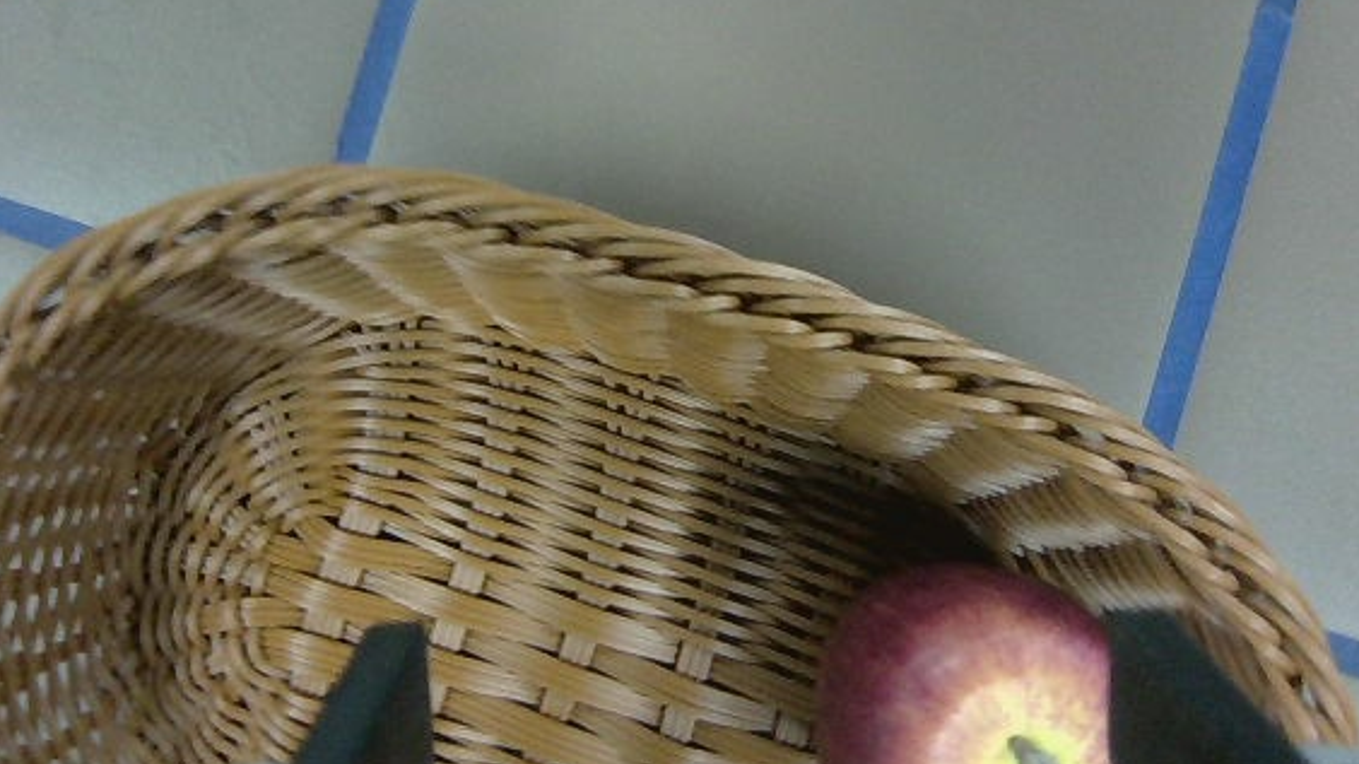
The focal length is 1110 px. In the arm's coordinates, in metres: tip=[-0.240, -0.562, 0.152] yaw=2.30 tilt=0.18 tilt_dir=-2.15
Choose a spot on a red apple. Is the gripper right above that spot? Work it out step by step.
Red apple: at (967, 671)
Going straight down, the gripper lands at: (753, 501)
Error right in the picture ~ 0.046 m
Error up in the picture ~ -0.031 m
Picture right, in the arm's axes = (cos(yaw), sin(yaw)) = (cos(2.30), sin(2.30)) = (-0.666, 0.746)
Picture up, in the arm's axes = (-sin(yaw), cos(yaw)) = (-0.746, -0.666)
Move = error right * picture right + error up * picture up = 0.046 * (-0.666, 0.746) + (-0.031) * (-0.746, -0.666) = (-0.008, 0.055) m
New position = tip + move = (-0.240, -0.562) + (-0.008, 0.055) = (-0.248, -0.507) m
Length of the move = sqrt((-0.008)**2 + 0.055**2) = 0.056 m
Lined up (within 0.02 m)? 0.056 >= 0.02, so no
